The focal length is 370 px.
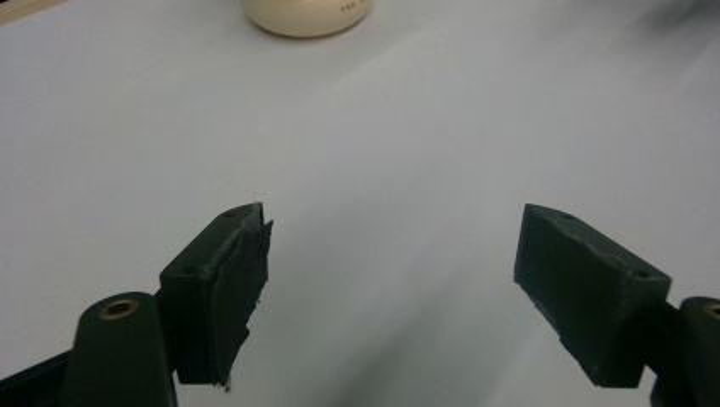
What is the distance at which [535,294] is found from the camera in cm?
9.0

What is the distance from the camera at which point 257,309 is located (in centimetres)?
16.1

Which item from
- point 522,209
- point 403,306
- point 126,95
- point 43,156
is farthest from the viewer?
point 126,95

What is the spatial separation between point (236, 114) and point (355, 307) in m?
0.143

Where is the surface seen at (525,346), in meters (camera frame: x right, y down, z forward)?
(0.068, 0.059, 0.151)

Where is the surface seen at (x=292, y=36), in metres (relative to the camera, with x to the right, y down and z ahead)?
(-0.049, -0.122, 0.268)

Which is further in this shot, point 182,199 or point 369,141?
point 369,141

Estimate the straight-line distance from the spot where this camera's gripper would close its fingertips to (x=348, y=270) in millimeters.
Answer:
64

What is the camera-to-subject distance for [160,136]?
0.220 meters

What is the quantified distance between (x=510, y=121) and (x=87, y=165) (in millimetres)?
249

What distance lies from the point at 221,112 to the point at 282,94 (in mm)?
40

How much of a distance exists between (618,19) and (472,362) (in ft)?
0.961

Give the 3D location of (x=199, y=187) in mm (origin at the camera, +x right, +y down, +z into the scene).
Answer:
(-87, -9, 198)

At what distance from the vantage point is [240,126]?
0.734 feet

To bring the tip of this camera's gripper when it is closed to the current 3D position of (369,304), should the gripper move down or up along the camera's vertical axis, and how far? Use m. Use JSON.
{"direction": "down", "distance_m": 0.037}

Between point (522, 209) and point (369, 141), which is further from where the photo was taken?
point (369, 141)

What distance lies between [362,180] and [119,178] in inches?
5.28

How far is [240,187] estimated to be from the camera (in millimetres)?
198

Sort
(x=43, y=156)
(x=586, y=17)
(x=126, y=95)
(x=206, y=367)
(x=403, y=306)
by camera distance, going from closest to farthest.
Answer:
(x=206, y=367), (x=403, y=306), (x=43, y=156), (x=126, y=95), (x=586, y=17)

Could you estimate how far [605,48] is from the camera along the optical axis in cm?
26.4

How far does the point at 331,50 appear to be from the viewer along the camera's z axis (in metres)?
0.265

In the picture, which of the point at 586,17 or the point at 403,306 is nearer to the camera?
the point at 403,306

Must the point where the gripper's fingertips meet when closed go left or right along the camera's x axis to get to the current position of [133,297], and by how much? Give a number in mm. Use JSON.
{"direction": "left", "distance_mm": 53}

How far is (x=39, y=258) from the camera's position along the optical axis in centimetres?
17.6

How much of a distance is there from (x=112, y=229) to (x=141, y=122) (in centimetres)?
7.7

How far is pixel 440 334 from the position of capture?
154 millimetres

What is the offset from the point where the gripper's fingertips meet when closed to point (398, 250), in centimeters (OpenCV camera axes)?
(0.9, 1.5, 6.3)
